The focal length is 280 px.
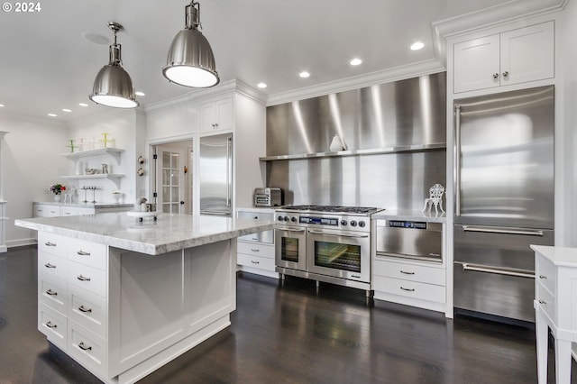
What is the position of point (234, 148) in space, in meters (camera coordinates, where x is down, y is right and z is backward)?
(-0.62, -0.76, -3.93)

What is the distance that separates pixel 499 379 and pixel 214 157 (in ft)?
12.5

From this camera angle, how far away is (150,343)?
5.89 ft

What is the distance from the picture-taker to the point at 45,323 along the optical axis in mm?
2105

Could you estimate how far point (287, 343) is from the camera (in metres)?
2.16

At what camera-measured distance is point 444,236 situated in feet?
8.70

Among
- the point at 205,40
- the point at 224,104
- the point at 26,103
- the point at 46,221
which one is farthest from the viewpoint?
the point at 26,103

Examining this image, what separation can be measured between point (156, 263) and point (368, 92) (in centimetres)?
326

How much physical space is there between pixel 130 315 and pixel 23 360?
3.29 ft

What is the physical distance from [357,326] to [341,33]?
2.69 metres

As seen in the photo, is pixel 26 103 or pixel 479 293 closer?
pixel 479 293

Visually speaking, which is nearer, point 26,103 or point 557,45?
point 557,45

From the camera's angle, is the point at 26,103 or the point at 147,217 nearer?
the point at 147,217

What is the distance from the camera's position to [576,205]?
77.7 inches

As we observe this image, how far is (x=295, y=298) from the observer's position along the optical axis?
3.06 m

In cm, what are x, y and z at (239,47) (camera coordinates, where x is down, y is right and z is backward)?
(-150, -51, -289)

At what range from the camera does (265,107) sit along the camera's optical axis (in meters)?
4.52

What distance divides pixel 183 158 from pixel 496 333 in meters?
5.59

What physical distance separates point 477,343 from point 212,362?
201 centimetres

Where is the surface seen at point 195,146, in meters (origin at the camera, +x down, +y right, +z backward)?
(-0.72, -1.48, -4.41)

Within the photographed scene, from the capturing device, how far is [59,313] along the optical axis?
197 cm

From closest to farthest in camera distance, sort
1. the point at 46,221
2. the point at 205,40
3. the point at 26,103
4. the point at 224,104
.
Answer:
the point at 205,40
the point at 46,221
the point at 224,104
the point at 26,103

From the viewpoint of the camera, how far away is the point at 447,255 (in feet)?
8.62
